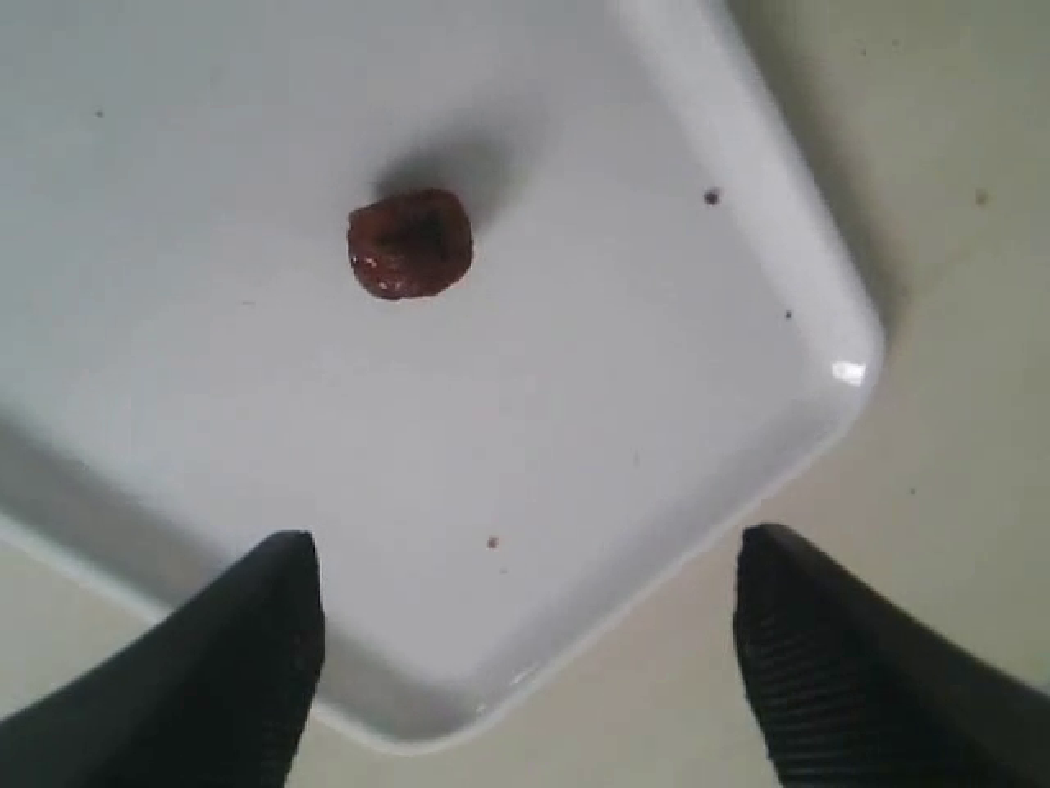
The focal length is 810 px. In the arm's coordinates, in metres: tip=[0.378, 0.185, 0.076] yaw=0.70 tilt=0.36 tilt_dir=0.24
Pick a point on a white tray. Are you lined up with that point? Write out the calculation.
White tray: pixel (647, 352)
Spot straight below the gripper: (406, 323)
Offset right in the image: about 0.067 m
Offset up in the image: about -0.018 m
Image right, in the arm's axes = (cos(yaw), sin(yaw)) = (cos(0.70), sin(0.70)) = (0.765, 0.644)
Image up, in the arm's axes = (-sin(yaw), cos(yaw)) = (-0.644, 0.765)
Move = offset right * image right + offset up * image up = 0.067 * (0.765, 0.644) + (-0.018) * (-0.644, 0.765) = (0.063, 0.029) m
Target = tip + move = (0.378, 0.185) + (0.063, 0.029) = (0.441, 0.214) m
Distance to move = sqrt(0.063^2 + 0.029^2) = 0.069 m
Lined up (within 0.02 m)? 0.069 >= 0.02, so no
